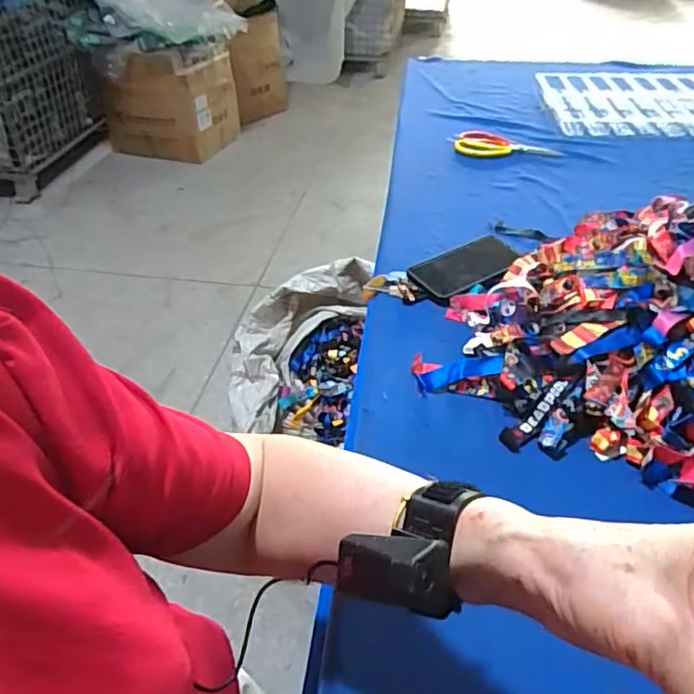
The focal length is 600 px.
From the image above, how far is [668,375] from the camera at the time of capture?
0.59 m

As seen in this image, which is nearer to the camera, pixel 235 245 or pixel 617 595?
pixel 617 595

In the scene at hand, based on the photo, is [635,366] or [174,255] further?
[174,255]

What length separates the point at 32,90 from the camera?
2431 mm

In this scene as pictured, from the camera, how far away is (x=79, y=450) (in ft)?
0.94

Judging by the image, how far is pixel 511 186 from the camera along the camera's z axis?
107.2 cm

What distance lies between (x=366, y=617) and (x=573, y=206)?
0.77 m

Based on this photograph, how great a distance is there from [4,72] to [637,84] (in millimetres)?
2173

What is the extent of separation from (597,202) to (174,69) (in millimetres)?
2214

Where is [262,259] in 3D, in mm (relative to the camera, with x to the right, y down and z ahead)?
(-331, -342, 2326)

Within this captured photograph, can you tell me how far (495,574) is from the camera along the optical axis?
30.1 cm

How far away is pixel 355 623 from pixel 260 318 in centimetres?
101.1

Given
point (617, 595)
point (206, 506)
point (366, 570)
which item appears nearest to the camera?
point (617, 595)

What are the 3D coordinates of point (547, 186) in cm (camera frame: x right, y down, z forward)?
(36.7, -29.4, 108.8)

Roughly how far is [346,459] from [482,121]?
115.6cm

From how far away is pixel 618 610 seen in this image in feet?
0.81

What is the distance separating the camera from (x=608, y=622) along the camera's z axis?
0.812ft

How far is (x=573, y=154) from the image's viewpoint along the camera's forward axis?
119.3cm

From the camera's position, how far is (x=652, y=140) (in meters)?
1.23

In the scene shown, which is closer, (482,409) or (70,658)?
(70,658)

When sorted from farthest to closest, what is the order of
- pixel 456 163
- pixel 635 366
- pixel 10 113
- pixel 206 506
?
pixel 10 113
pixel 456 163
pixel 635 366
pixel 206 506

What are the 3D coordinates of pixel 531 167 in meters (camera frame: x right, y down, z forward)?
(0.348, -0.339, 1.127)

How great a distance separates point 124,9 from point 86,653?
2782mm
